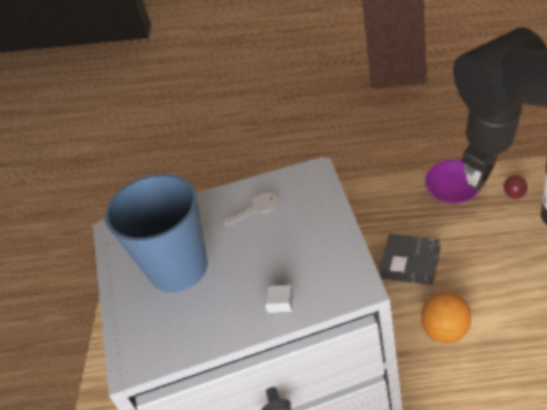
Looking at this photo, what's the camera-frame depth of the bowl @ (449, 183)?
1.317 meters.

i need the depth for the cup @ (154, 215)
0.729 meters.

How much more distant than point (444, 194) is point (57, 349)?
1.127 meters.

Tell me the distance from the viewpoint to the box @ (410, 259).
1.192 meters.

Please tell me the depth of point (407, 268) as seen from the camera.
1.181 meters.

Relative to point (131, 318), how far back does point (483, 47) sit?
0.210 meters.

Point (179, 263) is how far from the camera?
0.693 meters.

